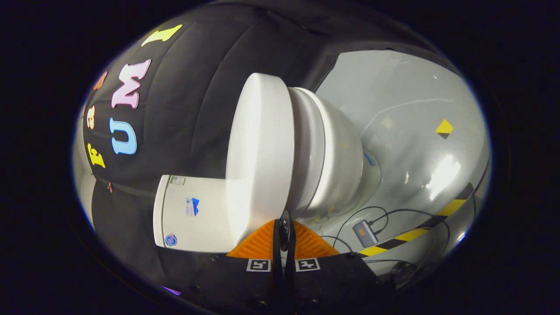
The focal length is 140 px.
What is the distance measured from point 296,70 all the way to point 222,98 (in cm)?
53.8

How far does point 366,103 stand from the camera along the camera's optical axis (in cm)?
46.7

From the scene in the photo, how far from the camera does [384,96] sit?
38.5cm

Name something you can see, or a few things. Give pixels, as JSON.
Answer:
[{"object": "closed toilet lid", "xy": [259, 148]}]

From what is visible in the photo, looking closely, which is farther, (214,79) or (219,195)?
(214,79)

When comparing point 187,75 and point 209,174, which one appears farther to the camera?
point 209,174

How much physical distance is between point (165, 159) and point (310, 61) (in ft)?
4.339

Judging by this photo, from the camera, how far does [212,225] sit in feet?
1.224

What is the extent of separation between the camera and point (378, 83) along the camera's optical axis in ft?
1.325

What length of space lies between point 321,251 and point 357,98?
2.169 feet

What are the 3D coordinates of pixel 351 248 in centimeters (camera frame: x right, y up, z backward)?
(22.6, -34.2, -33.9)

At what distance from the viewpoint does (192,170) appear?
957mm

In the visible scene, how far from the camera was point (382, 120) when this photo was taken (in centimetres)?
39.8

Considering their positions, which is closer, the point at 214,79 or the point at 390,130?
the point at 390,130

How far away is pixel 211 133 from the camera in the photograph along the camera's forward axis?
84.6 cm

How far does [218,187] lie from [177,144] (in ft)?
1.871

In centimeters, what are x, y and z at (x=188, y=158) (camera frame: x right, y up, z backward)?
(-70.9, 1.1, -86.9)

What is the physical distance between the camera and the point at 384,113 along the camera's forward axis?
1.282ft
